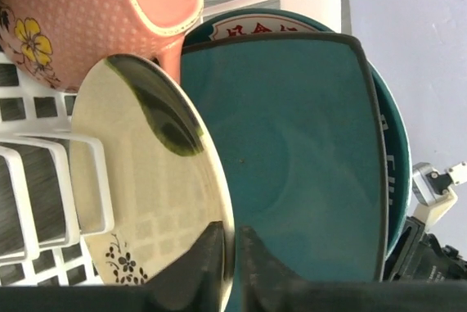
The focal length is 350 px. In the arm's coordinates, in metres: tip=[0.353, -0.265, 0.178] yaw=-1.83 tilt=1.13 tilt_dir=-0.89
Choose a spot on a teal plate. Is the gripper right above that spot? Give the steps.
Teal plate: at (279, 88)
Going straight down, the gripper lands at: (90, 209)
Gap right in the image ≈ 0.058 m
Gap up in the image ≈ 0.069 m
Image right, in the arm's axes = (cos(yaw), sin(yaw)) = (cos(-1.83), sin(-1.83)) = (-0.256, -0.967)
Image up, in the arm's axes = (-sin(yaw), cos(yaw)) = (0.967, -0.256)
Move = gap right · image right + gap up · image up = 0.058 · (-0.256, -0.967) + 0.069 · (0.967, -0.256) = (0.052, -0.074) m
Goal = tip + move = (0.353, -0.265) + (0.052, -0.074) = (0.405, -0.339) m
Length of the move = √(0.052² + (-0.074)²) = 0.090 m
Lined up (within 0.02 m)? 0.090 ≥ 0.02, so no
